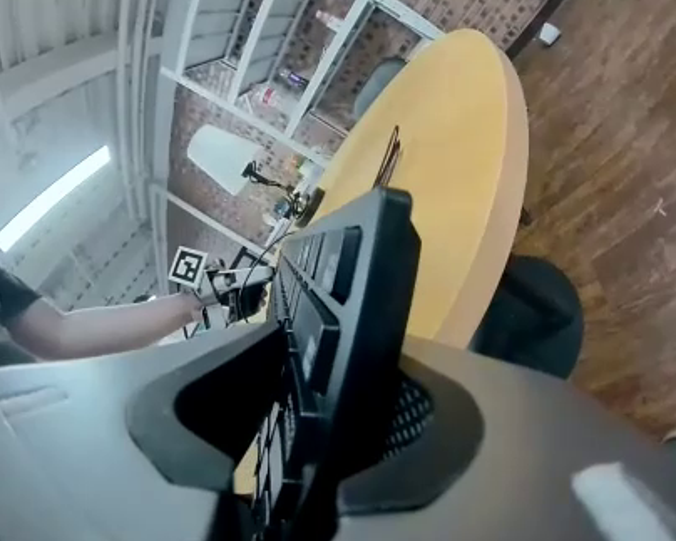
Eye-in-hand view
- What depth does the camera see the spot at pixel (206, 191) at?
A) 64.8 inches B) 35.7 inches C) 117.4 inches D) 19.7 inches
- C
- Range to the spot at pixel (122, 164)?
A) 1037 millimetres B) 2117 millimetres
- B
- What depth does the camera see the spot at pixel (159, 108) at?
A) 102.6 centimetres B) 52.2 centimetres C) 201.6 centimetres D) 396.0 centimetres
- C
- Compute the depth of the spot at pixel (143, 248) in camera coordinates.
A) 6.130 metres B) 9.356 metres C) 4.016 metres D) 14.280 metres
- C
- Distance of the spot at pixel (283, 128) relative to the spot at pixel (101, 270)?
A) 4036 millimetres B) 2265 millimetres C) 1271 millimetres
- A
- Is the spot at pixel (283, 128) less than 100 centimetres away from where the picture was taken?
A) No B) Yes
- A
